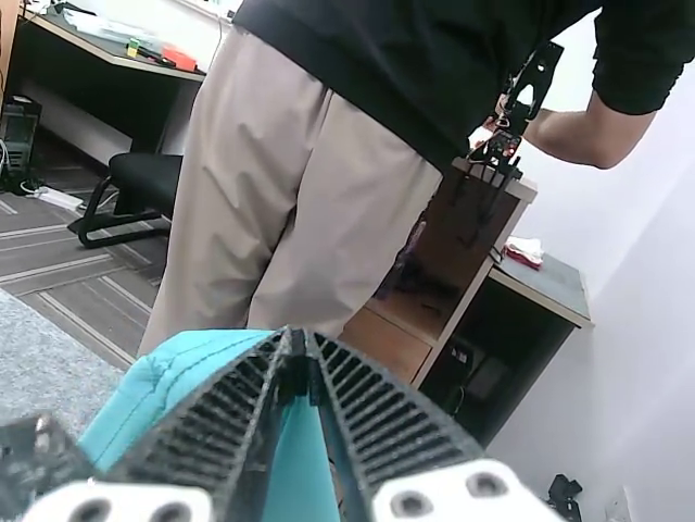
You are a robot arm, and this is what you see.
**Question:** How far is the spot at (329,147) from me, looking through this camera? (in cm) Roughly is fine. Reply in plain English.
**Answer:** I'd say 47 cm.

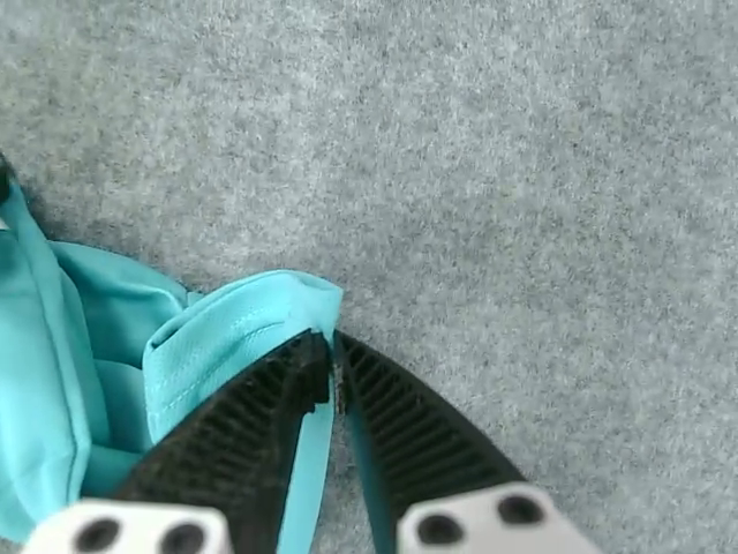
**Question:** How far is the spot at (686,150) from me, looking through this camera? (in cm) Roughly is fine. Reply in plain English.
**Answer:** I'd say 22 cm.

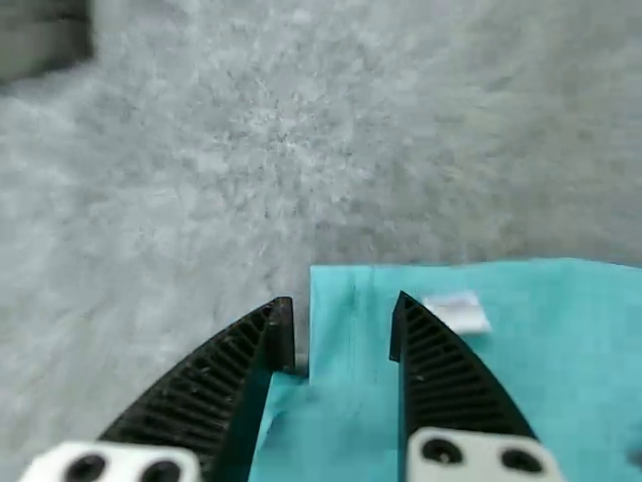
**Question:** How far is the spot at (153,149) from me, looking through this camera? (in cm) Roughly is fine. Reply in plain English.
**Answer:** I'd say 14 cm.

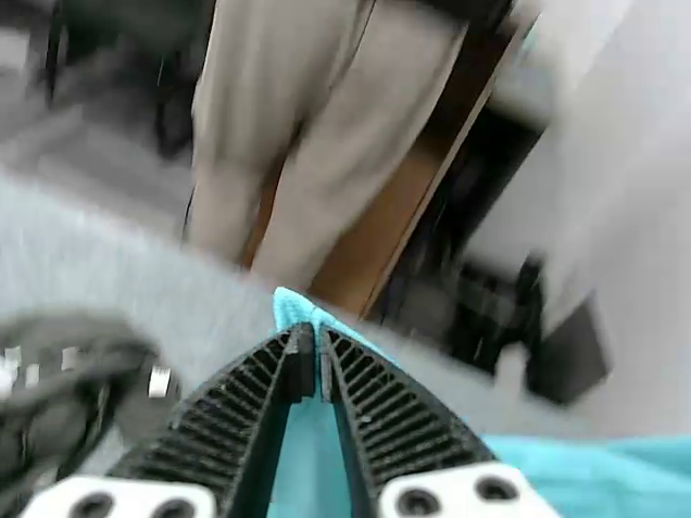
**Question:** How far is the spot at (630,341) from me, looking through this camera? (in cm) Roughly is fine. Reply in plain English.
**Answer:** I'd say 98 cm.

